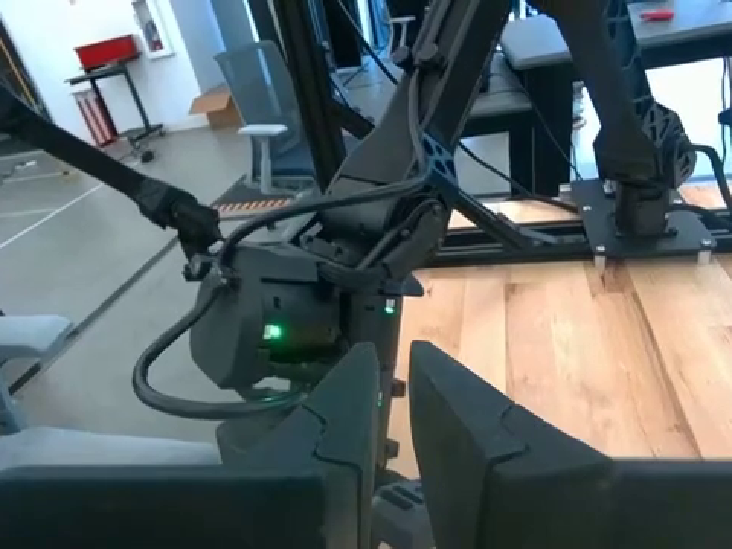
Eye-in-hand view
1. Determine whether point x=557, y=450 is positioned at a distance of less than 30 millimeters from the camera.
no
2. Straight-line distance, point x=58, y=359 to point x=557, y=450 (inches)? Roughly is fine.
101
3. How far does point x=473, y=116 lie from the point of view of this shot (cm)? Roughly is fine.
102
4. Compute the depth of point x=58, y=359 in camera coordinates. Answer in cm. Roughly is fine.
216
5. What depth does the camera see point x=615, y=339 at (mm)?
492
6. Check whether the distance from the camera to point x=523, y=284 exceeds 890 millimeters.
no
